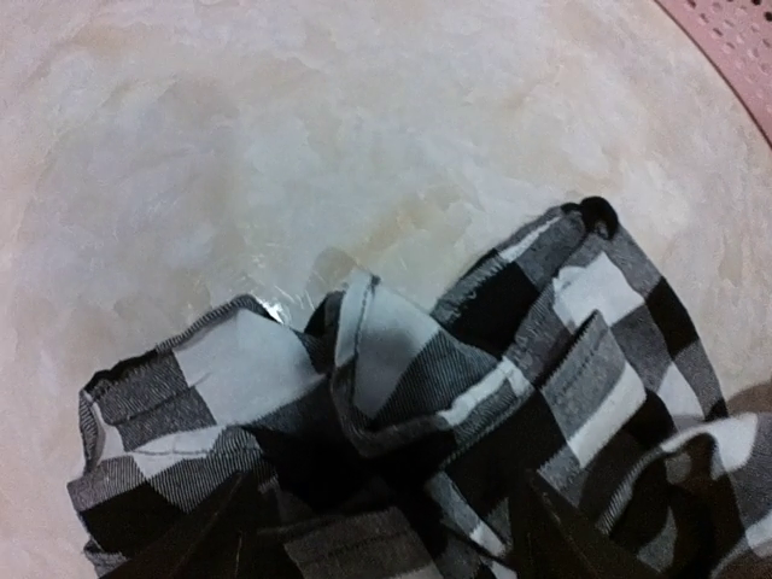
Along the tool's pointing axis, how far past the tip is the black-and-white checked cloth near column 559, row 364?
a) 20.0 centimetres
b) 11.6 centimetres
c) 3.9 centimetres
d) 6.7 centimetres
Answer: c
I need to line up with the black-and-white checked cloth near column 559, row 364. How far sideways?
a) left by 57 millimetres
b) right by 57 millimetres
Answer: b
